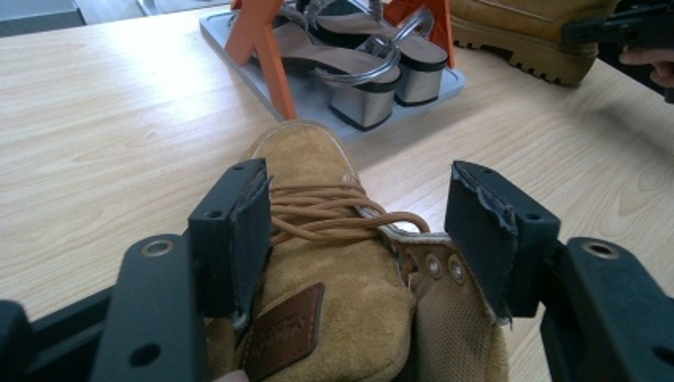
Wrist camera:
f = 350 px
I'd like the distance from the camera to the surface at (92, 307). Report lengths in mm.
around 68mm
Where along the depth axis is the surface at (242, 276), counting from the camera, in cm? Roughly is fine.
around 8cm
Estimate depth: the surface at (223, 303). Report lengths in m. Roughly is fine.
around 0.08m
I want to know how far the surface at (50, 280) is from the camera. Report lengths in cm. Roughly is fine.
around 22cm
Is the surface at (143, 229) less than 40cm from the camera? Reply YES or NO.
YES
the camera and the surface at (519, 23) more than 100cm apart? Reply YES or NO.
NO
